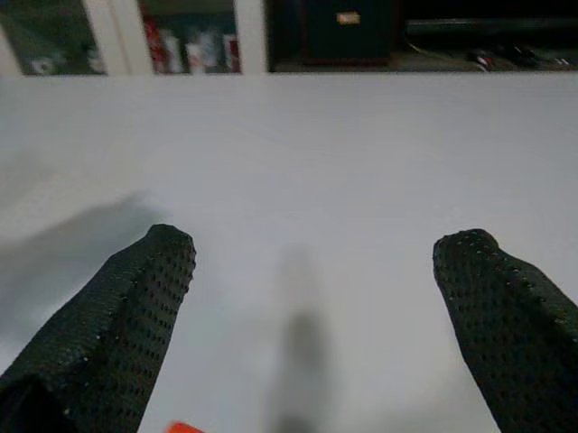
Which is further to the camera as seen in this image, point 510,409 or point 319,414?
point 319,414

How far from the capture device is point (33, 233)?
0.806ft

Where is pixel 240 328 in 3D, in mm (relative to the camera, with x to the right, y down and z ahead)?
(-23, 56, 176)

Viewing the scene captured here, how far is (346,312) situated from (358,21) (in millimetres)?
880

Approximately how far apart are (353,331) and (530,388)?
111 mm

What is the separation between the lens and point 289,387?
0.152 meters

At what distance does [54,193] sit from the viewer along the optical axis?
288mm

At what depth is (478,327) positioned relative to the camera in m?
0.081

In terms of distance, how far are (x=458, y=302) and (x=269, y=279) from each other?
0.414ft

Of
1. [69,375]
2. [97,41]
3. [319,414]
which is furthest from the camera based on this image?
[97,41]

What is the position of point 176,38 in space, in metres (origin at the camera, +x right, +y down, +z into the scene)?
(-0.294, -0.457, 0.950)

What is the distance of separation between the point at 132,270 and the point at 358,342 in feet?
0.411

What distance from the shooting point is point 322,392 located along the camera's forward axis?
0.149 metres

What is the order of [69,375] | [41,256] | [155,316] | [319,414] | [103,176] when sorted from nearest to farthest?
[69,375], [155,316], [319,414], [41,256], [103,176]

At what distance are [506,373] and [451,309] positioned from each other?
0.077 ft

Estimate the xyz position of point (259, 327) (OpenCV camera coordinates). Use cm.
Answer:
(-1.4, 5.6, 17.6)

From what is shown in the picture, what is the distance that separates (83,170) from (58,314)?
29.8 cm

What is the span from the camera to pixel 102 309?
6.2cm

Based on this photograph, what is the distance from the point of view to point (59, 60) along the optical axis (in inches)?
39.51

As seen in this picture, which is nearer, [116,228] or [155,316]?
[155,316]

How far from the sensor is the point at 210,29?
935mm

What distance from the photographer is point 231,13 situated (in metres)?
0.896
